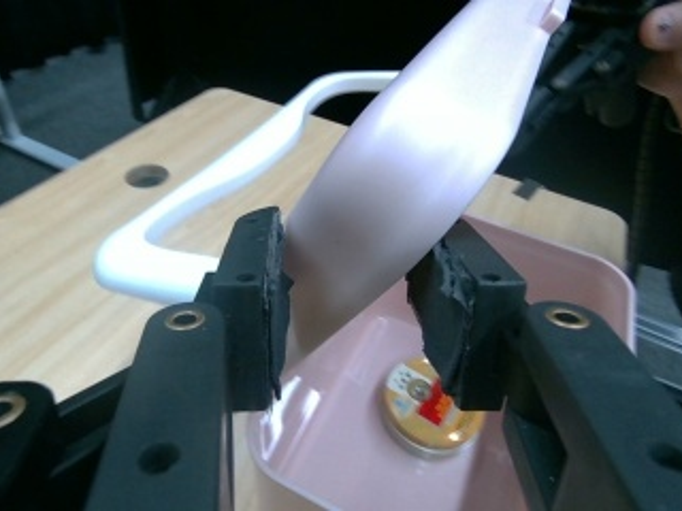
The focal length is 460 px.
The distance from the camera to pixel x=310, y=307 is 0.10 meters.
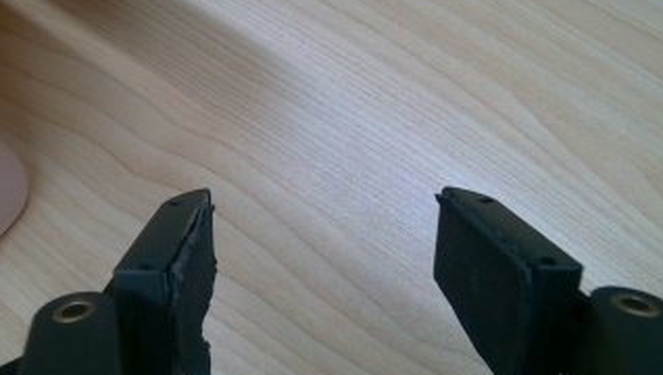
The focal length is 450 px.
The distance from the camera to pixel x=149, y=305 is 0.07 meters.
